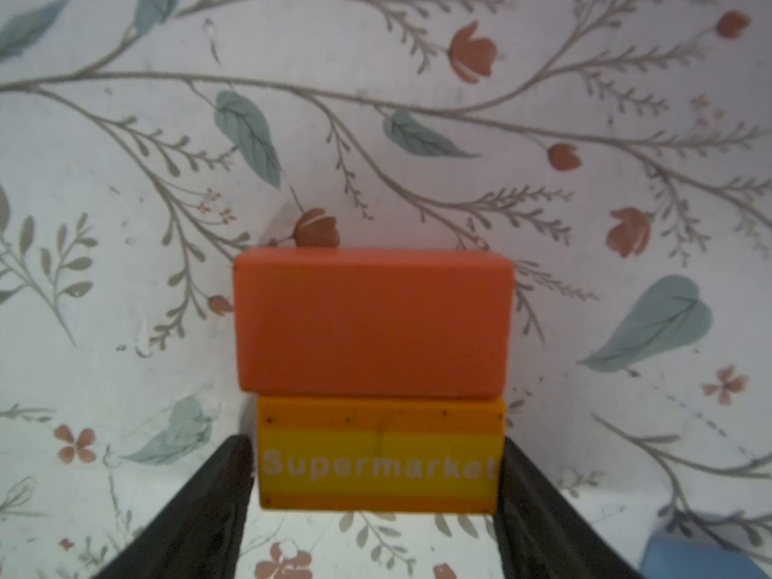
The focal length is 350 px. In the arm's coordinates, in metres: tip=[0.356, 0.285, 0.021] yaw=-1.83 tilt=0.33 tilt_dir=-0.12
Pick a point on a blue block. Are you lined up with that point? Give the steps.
Blue block: pixel (672, 558)
Spot straight below the gripper: (365, 458)
Gap right in the picture: about 0.086 m
Gap up in the picture: about -0.027 m
Picture right, in the arm's axes = (cos(yaw), sin(yaw)) = (cos(-1.83), sin(-1.83)) = (-0.256, -0.967)
Picture up, in the arm's axes = (-sin(yaw), cos(yaw)) = (0.967, -0.256)
Move = gap right * picture right + gap up * picture up = 0.086 * (-0.256, -0.967) + (-0.027) * (0.967, -0.256) = (-0.048, -0.076) m
Target = tip + move = (0.356, 0.285) + (-0.048, -0.076) = (0.308, 0.209) m
Distance to move = sqrt((-0.048)^2 + (-0.076)^2) = 0.090 m
Lined up (within 0.02 m)? 0.090 >= 0.02, so no
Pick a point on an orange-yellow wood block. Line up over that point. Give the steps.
Orange-yellow wood block: pixel (346, 454)
Spot straight below the gripper: (365, 458)
Gap right in the picture: about -0.004 m
Gap up in the picture: about 0.009 m
Picture right, in the arm's axes = (cos(yaw), sin(yaw)) = (cos(-1.83), sin(-1.83)) = (-0.256, -0.967)
Picture up, in the arm's axes = (-sin(yaw), cos(yaw)) = (0.967, -0.256)
Move = gap right * picture right + gap up * picture up = -0.004 * (-0.256, -0.967) + 0.009 * (0.967, -0.256) = (0.010, 0.002) m
Target = tip + move = (0.356, 0.285) + (0.010, 0.002) = (0.366, 0.287) m
Distance to move = sqrt(0.010^2 + 0.002^2) = 0.010 m
Lined up already (within 0.02 m)? 0.010 < 0.02, so yes
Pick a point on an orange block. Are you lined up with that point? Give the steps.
Orange block: pixel (353, 322)
Spot straight below the gripper: (365, 458)
Gap right in the picture: about -0.001 m
Gap up in the picture: about 0.040 m
Picture right, in the arm's axes = (cos(yaw), sin(yaw)) = (cos(-1.83), sin(-1.83)) = (-0.256, -0.967)
Picture up, in the arm's axes = (-sin(yaw), cos(yaw)) = (0.967, -0.256)
Move = gap right * picture right + gap up * picture up = -0.001 * (-0.256, -0.967) + 0.040 * (0.967, -0.256) = (0.039, -0.009) m
Target = tip + move = (0.356, 0.285) + (0.039, -0.009) = (0.395, 0.276) m
Distance to move = sqrt(0.039^2 + (-0.009)^2) = 0.040 m
Lined up (within 0.02 m)? 0.040 >= 0.02, so no
